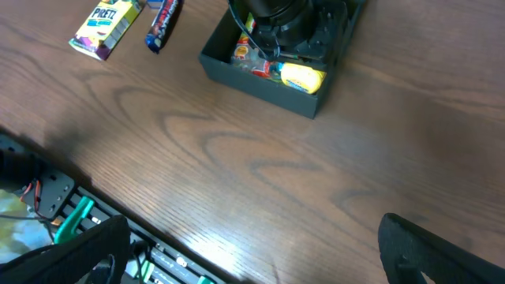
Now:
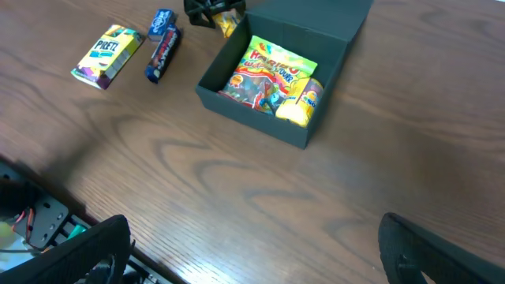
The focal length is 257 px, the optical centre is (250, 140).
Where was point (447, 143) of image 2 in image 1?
[463, 113]
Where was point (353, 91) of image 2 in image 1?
[364, 59]
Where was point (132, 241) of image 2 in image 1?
[139, 213]
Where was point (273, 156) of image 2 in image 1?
[279, 127]
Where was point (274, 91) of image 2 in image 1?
hidden
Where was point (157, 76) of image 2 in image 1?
[158, 45]
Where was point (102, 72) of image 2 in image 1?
[101, 41]
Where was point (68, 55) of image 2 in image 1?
[64, 24]
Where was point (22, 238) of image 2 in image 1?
[30, 207]
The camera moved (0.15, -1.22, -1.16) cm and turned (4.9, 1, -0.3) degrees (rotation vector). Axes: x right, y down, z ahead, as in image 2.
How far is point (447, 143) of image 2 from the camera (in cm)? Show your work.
Match in image 1: (463, 113)
Lens distortion: small
Without the rotation = (463, 113) rotated by (-4.9, -1, 0.3) degrees = (455, 136)
Parallax in x = 455 - 447 = 8 px, too small to triangulate
Estimated depth: about 41.2 cm
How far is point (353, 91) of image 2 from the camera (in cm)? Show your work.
Match in image 1: (364, 59)
Lens distortion: small
Without the rotation = (364, 59) rotated by (-4.9, -1, 0.3) degrees = (357, 84)
Parallax in y = 84 - 91 = -7 px, too small to triangulate
Estimated depth: about 47.0 cm
